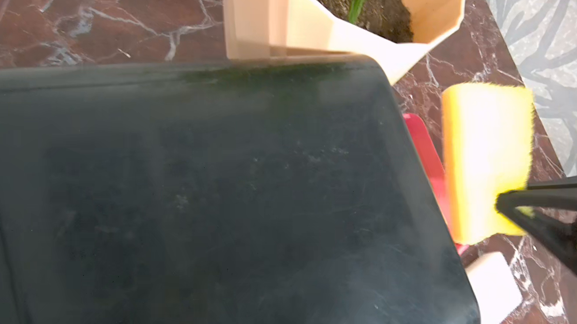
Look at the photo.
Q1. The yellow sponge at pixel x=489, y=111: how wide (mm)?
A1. 71 mm

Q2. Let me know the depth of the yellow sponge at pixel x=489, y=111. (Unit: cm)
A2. 23.0 cm

